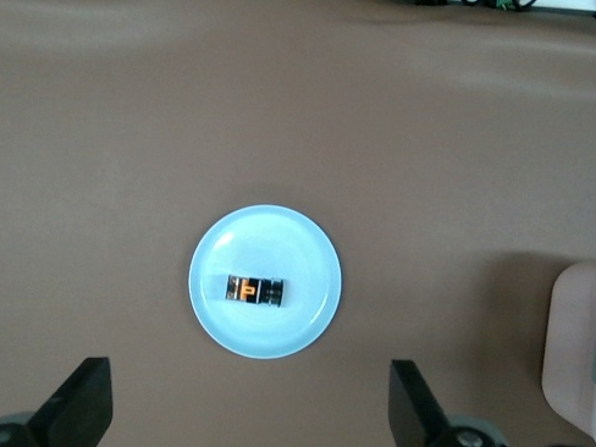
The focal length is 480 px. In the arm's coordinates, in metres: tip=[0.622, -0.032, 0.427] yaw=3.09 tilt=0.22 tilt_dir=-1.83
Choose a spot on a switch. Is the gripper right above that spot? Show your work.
Switch: pixel (255, 292)
Spot straight below the gripper: (257, 302)
Offset right in the image ≈ -0.003 m
Offset up in the image ≈ 0.012 m
Image right, in the arm's axes = (cos(yaw), sin(yaw)) = (cos(3.09), sin(3.09)) = (-0.999, 0.052)
Image up, in the arm's axes = (-sin(yaw), cos(yaw)) = (-0.052, -0.999)
Move = offset right × image right + offset up × image up = -0.003 × (-0.999, 0.052) + 0.012 × (-0.052, -0.999) = (0.002, -0.012) m
Goal = tip + move = (0.622, -0.032) + (0.002, -0.012) = (0.624, -0.044) m
Length of the move = √(0.002² + (-0.012)²) = 0.012 m
Lined up (within 0.02 m)? 0.012 < 0.02, so yes
